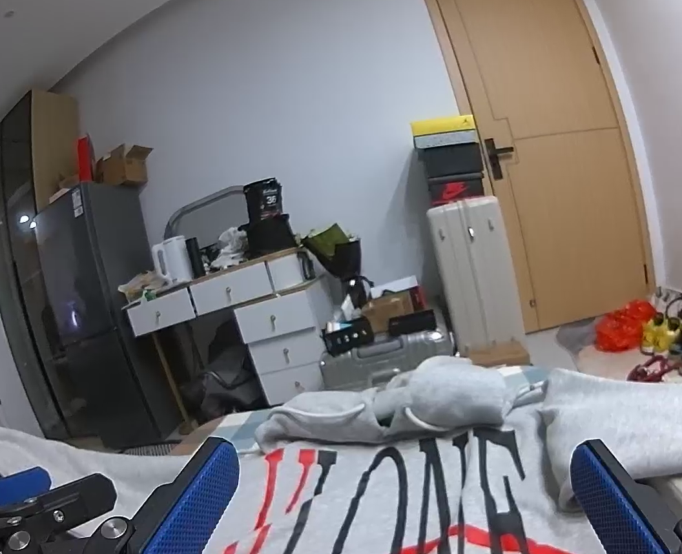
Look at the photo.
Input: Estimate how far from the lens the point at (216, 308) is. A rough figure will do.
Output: Somewhere near 1.7 metres.
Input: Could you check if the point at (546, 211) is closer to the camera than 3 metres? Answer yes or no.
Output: Yes
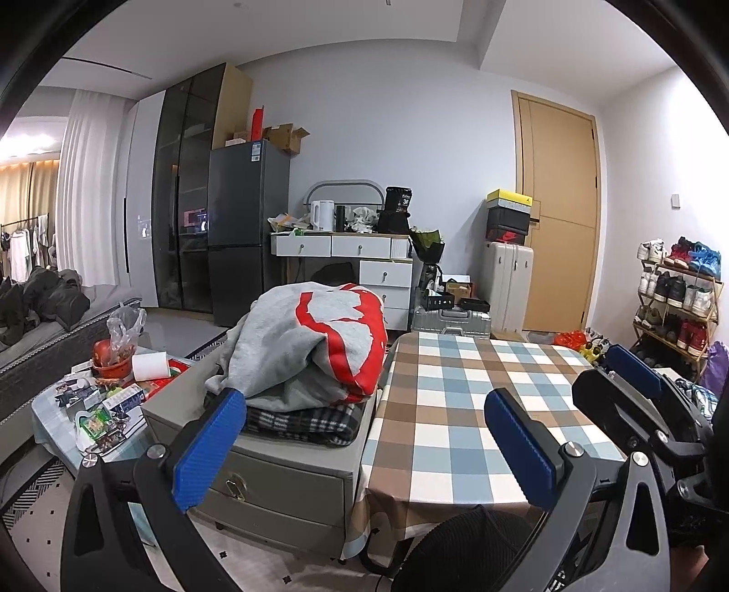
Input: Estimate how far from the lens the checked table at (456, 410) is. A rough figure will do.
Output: Somewhere near 0.5 metres.
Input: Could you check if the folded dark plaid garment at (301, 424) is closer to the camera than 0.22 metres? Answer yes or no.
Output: No
